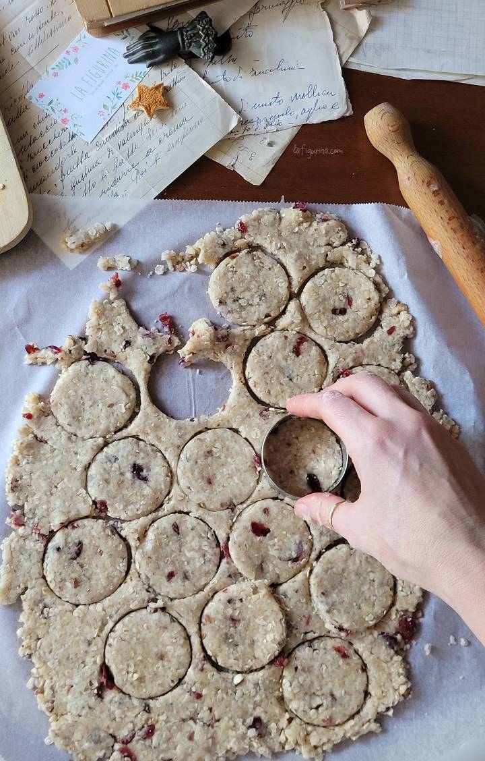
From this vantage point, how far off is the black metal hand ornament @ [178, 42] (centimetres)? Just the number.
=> 70.2
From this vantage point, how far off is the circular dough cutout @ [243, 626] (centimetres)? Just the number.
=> 64.9
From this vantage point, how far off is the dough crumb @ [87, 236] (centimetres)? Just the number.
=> 69.1
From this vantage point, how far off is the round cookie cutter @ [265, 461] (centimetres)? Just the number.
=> 66.2
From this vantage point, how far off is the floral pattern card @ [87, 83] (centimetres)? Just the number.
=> 71.0
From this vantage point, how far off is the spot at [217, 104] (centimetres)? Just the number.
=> 70.9
